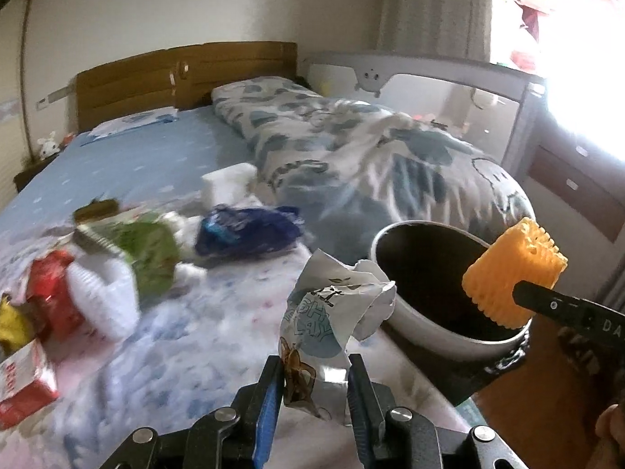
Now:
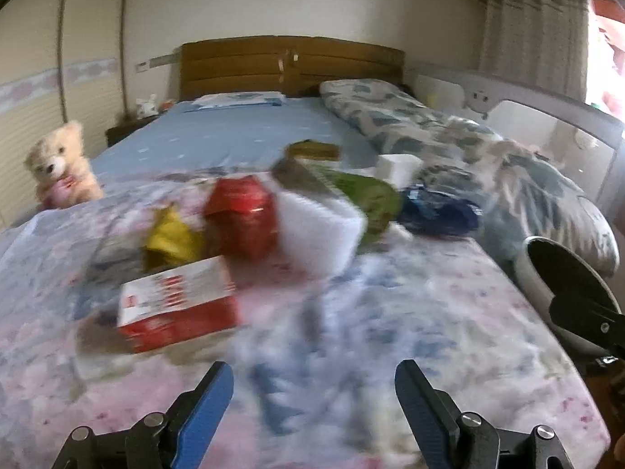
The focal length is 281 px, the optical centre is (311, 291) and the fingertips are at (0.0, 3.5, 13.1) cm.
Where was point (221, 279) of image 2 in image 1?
[33, 363]
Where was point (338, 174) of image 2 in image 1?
[123, 226]
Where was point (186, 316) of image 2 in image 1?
[19, 399]
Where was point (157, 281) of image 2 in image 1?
[2, 370]
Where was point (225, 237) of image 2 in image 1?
[43, 317]
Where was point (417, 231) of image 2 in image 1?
[225, 259]
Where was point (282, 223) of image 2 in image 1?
[74, 296]
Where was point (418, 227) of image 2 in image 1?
[224, 254]
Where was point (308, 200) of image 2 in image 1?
[85, 270]
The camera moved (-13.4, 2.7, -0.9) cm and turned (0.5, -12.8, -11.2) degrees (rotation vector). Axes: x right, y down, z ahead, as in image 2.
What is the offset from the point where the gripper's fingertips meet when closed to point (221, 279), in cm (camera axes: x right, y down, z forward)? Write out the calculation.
Same point in image 1: (33, 363)
Lens distortion: too large to triangulate
Depth by eye ≈ 19.0 cm
Right of the camera ≈ -6.3 cm
Down from the camera ≈ -0.9 cm
Offset = (right, down, depth) − fingertips = (-6.3, -0.9, 19.0) − (0.0, 3.5, 13.1) = (-6.3, -4.4, 5.9) cm
If I closed now, would that point be between the fingertips? no
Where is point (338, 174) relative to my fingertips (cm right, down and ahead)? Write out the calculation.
Same point in image 1: (123, 226)
Lens distortion: too large to triangulate
Depth by eye ≈ 25.3 cm
Right of the camera ≈ 2.6 cm
Down from the camera ≈ -11.3 cm
Offset = (right, down, depth) − fingertips = (2.6, -11.3, 25.3) − (0.0, 3.5, 13.1) = (2.6, -14.8, 12.2) cm
If I closed now, would that point be between the fingertips? no
